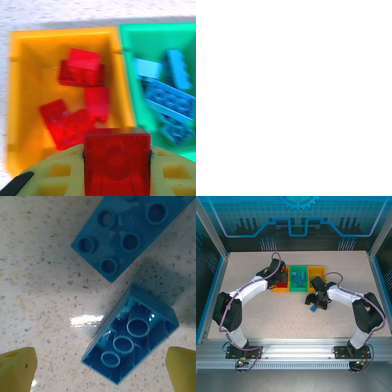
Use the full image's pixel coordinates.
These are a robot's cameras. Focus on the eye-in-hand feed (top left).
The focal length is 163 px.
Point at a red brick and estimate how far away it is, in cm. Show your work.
Position in the image: (117, 156)
Opposite edges: (84, 162), (149, 162)
Apparent size = 149 - 84 = 65 px
Physical size ≈ 2.9 cm
Distance from the camera = focal length * physical size / apparent size = 163 * 2.9 / 65 = 7.3 cm
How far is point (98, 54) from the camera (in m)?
0.19
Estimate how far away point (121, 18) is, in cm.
29.2
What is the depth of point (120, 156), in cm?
6.9
